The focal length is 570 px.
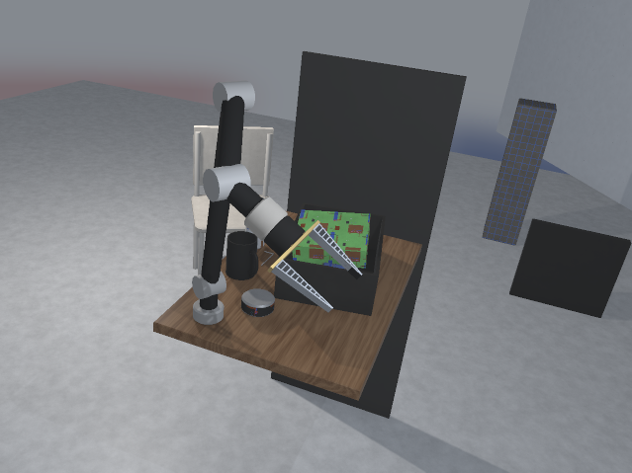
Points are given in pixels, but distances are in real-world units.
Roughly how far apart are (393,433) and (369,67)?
4.710ft

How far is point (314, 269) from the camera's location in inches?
57.49

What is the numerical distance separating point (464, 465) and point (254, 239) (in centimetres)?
131.7

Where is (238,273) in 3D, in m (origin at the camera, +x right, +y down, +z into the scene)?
(-0.212, 0.101, 1.566)

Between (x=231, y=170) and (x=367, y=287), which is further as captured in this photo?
(x=367, y=287)

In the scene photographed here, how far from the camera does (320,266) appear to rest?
4.775 feet

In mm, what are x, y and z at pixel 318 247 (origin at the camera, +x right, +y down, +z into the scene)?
(8, 29, 1549)

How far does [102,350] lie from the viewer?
2578 millimetres

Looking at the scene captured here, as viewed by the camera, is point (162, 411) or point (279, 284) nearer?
point (279, 284)

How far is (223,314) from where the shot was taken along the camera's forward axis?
1399 mm

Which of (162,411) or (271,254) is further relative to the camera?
(162,411)

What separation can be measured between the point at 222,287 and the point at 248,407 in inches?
46.22

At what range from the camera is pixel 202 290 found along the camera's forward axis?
4.368 feet

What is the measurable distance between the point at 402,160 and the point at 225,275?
0.749 meters

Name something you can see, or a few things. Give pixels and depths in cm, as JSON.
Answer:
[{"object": "can", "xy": [257, 302], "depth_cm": 142.7}, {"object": "box", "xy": [340, 230], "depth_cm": 160.3}, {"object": "mug", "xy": [241, 256], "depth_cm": 154.3}]

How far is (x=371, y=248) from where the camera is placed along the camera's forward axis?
1.825 m

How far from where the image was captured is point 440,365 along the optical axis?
277.2cm

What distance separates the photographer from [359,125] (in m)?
1.954
